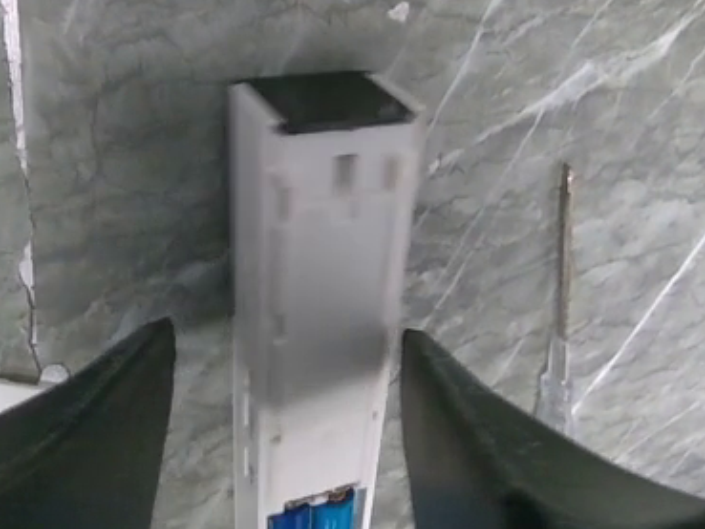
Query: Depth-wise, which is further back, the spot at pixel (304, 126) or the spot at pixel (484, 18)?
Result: the spot at pixel (484, 18)
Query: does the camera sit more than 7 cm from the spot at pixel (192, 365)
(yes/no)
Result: yes
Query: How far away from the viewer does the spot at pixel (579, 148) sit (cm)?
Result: 17.9 cm
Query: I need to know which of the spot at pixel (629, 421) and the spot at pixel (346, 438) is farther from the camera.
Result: the spot at pixel (629, 421)
